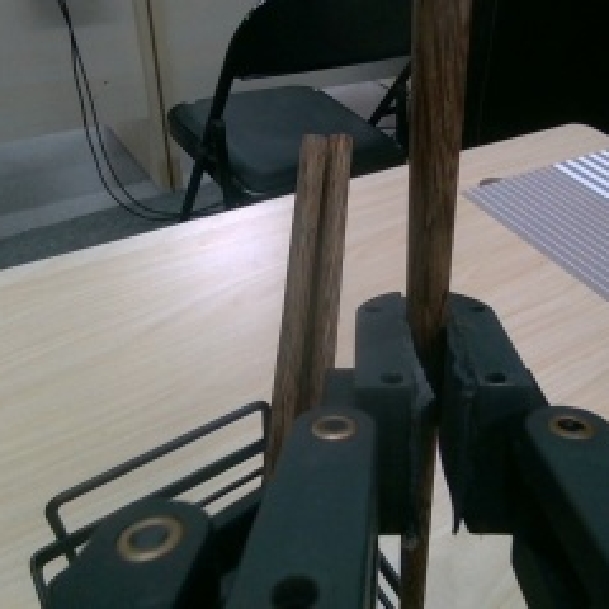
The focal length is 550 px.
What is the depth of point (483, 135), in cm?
173.1
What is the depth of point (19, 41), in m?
1.19
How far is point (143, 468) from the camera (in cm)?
30.7
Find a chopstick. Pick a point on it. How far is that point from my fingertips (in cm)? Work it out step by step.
Where the fingertips would meet: at (416, 340), depth ≈ 11.4 cm
Chopstick: at (318, 239), depth ≈ 16.0 cm
Ahead = object depth − fingertip depth = 16.0 − 11.4 = 4.6 cm
Right of the fingertips ≈ -2.4 cm
Down from the fingertips ≈ -2.6 cm
Total distance = √(ahead² + right² + down²) = √(4.6² + (-2.4)² + (-2.6)²) = 5.8 cm
